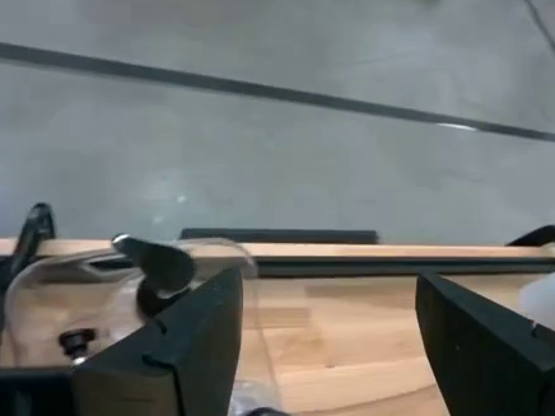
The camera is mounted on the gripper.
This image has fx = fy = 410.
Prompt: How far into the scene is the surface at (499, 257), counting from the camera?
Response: 0.55 m

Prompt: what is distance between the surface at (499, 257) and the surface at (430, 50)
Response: 2.16 m

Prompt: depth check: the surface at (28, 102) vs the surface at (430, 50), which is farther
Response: the surface at (430, 50)

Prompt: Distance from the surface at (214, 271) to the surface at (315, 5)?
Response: 2.16 m

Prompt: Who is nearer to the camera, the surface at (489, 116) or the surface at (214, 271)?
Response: the surface at (214, 271)

